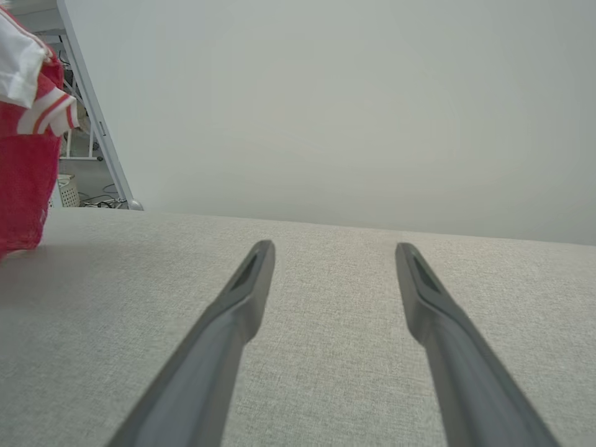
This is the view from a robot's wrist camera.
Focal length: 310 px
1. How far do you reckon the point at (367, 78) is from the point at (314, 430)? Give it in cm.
50.0 centimeters.
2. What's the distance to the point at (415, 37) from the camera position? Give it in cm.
44.7 centimeters.
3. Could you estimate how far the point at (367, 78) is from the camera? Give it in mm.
501 millimeters.
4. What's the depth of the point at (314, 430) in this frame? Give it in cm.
18.7 centimeters.
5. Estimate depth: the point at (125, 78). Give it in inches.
27.0 inches.
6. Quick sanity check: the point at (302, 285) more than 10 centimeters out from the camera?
Yes.
